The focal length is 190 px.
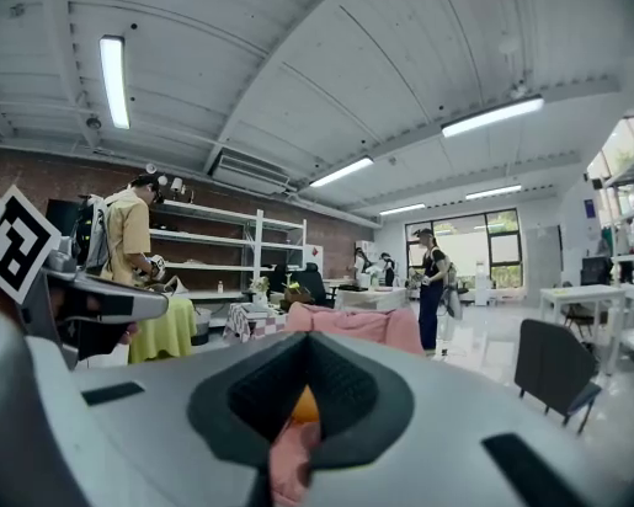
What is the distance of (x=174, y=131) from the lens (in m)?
1.599

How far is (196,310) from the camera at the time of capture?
207.6 centimetres

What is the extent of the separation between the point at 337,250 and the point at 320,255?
4.384ft

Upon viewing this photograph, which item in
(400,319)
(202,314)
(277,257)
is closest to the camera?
(400,319)

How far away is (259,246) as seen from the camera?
288.3 cm

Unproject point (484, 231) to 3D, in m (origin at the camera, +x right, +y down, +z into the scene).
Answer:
(4.369, -0.477, 3.913)

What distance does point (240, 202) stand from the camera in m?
3.321

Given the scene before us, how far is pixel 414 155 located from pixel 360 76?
5.877ft

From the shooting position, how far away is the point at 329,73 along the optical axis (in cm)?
130.5

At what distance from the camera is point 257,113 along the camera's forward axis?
181.8 cm

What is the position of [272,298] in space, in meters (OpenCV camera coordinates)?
(-0.464, 0.478, 1.919)

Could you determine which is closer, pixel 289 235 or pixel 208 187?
pixel 208 187

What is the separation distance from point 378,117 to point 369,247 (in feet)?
12.781

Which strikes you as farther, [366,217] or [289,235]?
[366,217]

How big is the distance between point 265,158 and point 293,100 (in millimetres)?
1143

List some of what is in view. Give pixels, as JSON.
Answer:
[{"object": "pillow", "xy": [303, 404]}]

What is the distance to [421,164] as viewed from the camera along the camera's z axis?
2.894 metres

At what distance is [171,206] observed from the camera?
2.106 meters
